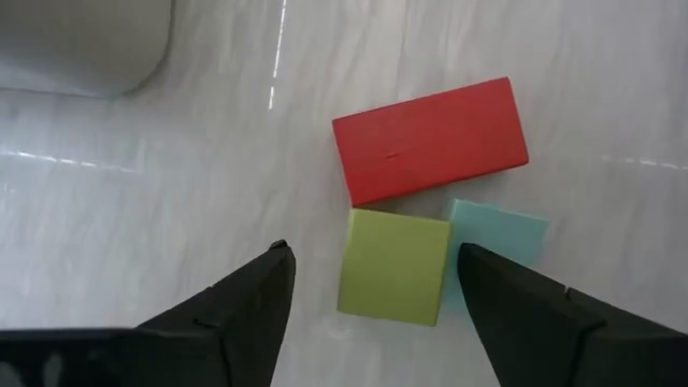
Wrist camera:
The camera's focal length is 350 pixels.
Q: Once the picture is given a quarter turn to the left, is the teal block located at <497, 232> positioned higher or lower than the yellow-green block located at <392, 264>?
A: Higher
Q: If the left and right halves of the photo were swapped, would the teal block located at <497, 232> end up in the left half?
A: Yes
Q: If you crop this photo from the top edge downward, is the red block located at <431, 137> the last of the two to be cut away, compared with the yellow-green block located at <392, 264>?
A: No
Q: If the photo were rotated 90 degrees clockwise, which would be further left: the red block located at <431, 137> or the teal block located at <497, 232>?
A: The teal block
